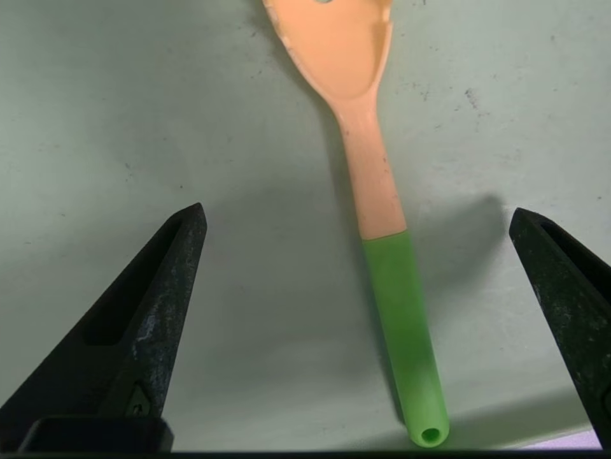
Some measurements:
The distance from the camera to the yellow pasta fork at (375, 159) comes out to 117 mm.
The point at (245, 109) and the yellow pasta fork at (375, 159) are 44 mm apart.
The distance from the camera to the point at (138, 38) comes out to 128 mm.
Checking the point at (173, 239) against the point at (245, 109), the one with less depth is the point at (173, 239).
The vector from the point at (450, 290) to the point at (173, 239) has a length of 89 mm.
